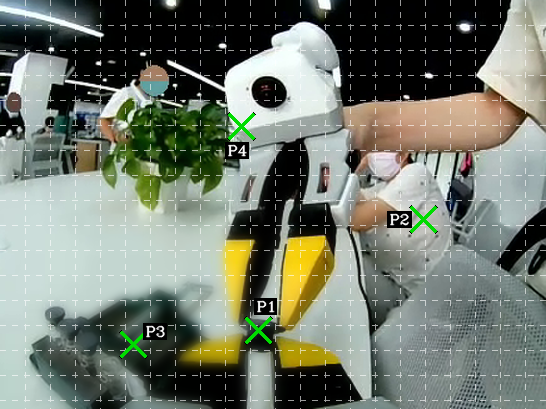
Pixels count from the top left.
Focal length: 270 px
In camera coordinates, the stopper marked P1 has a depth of 11.7 cm.
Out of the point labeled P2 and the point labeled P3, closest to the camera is the point labeled P3.
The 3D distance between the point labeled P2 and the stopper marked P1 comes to 85.5 cm.
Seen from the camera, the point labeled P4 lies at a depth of 18.3 cm.
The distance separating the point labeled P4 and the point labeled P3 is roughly 20.3 cm.
